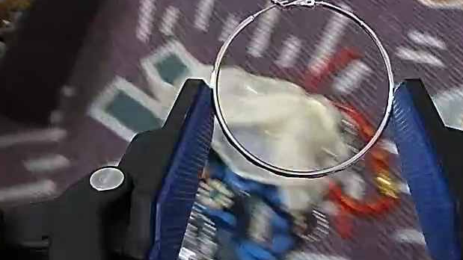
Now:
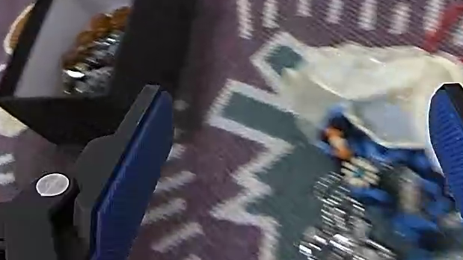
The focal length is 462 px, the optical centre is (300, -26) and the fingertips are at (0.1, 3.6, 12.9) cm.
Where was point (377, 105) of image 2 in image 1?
[243, 134]
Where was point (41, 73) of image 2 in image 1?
out of view
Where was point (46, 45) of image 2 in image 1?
out of view
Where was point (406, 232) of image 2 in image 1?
[247, 259]
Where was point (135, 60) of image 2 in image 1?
[30, 41]
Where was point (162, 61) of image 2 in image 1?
[57, 47]
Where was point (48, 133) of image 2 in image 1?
out of view
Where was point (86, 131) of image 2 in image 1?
out of view
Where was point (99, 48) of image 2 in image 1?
[4, 21]
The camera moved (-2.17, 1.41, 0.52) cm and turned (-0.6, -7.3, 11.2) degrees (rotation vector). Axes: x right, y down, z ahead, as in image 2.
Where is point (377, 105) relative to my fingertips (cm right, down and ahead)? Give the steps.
Same point in image 1: (243, 134)
Lens distortion: too large to triangulate
Estimated depth ≈ 20.3 cm
Right of the camera ≈ 3.5 cm
Down from the camera ≈ 6.0 cm
From the fingertips = (right, down, depth) - fingertips = (3.5, 6.0, 20.3) - (0.1, 3.6, 12.9) = (3.4, 2.4, 7.4) cm
Between the fingers? no
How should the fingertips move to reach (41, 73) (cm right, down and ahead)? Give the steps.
Same point in image 1: out of view, so can't triangulate
Estimated depth ≈ 28.2 cm
Right of the camera ≈ -18.2 cm
Down from the camera ≈ 6.9 cm
From the fingertips = (right, down, depth) - fingertips = (-18.2, 6.9, 28.2) - (0.1, 3.6, 12.9) = (-18.3, 3.3, 15.3) cm
Between the fingers? no
